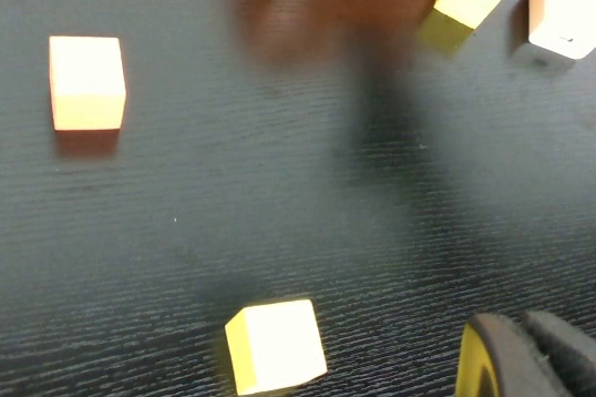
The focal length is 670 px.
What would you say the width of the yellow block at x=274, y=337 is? 0.046 m.
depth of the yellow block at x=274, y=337 0.317 m.
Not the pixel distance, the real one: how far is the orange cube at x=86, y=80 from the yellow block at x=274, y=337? 0.165 m.
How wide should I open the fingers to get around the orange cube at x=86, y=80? 0.038 m.
